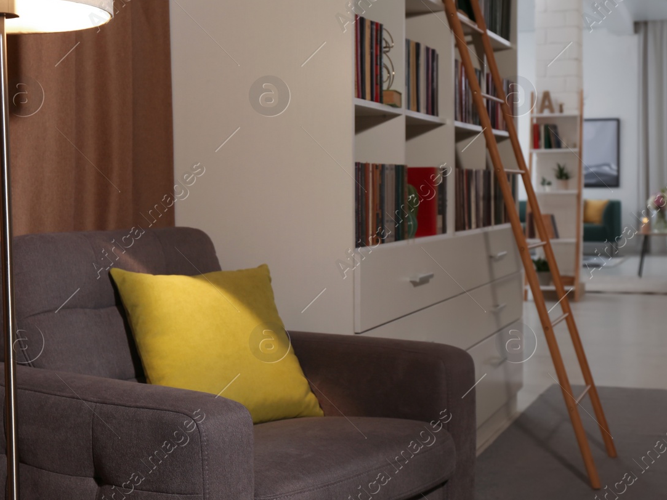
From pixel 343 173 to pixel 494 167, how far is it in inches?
33.1

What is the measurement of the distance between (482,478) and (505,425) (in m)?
0.64

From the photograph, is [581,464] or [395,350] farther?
[581,464]

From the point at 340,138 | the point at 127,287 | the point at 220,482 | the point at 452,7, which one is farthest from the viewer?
the point at 452,7

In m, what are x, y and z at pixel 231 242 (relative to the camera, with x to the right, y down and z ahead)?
(-0.29, -0.02, 2.35)

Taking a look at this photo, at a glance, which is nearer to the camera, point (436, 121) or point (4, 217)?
point (4, 217)

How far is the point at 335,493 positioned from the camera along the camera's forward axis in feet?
4.92

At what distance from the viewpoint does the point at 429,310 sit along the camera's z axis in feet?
8.57

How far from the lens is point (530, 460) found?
9.04ft

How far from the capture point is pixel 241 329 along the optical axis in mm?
1876

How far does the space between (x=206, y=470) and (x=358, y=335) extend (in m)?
0.87

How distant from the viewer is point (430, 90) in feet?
9.11

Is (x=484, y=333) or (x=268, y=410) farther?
(x=484, y=333)

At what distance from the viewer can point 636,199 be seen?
1069cm

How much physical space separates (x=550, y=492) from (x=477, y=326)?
0.71 m

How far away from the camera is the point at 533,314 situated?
5950 mm

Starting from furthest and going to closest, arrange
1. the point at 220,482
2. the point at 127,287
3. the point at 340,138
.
the point at 340,138
the point at 127,287
the point at 220,482

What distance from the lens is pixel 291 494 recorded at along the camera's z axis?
1.45m

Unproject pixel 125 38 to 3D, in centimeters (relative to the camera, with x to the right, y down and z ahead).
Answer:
(-57, -59, 229)

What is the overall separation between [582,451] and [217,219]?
1.30 meters

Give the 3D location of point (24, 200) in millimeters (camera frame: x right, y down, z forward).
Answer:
(-736, -120, 2001)

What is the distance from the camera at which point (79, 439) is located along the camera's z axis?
148cm

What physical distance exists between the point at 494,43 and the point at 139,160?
171 cm
